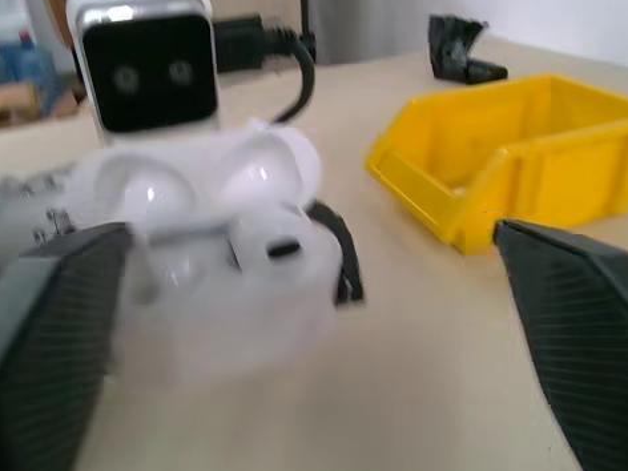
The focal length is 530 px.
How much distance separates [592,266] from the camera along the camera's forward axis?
0.075m

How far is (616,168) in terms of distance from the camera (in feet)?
1.191

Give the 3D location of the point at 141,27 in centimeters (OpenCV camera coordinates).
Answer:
(-5.5, -6.6, 16.1)

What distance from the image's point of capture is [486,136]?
0.445 m

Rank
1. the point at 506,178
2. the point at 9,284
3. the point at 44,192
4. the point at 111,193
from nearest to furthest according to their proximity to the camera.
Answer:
the point at 9,284, the point at 111,193, the point at 44,192, the point at 506,178

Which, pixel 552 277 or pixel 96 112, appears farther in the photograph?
pixel 96 112

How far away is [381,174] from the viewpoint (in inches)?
15.82

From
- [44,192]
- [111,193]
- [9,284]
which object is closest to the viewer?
[9,284]

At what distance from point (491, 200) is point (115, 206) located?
0.243 m

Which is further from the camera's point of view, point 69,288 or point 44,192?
point 44,192

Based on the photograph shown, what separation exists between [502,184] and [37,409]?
310 millimetres

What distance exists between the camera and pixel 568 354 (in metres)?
0.080

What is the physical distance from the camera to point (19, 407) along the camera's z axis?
0.060 metres

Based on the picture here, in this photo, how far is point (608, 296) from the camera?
71mm

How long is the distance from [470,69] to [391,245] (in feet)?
1.354

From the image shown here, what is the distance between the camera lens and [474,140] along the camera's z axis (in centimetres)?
44.1

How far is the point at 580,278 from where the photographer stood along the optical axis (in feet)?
0.253

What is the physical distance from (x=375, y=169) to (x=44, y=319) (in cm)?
36.0

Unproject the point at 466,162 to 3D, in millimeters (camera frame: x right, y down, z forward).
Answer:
(128, -62, 447)

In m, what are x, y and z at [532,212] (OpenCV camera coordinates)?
(0.143, -0.016, 0.350)

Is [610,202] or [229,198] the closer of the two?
[229,198]

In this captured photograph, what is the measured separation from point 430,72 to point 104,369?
2.417ft

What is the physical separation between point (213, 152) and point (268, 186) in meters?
0.022
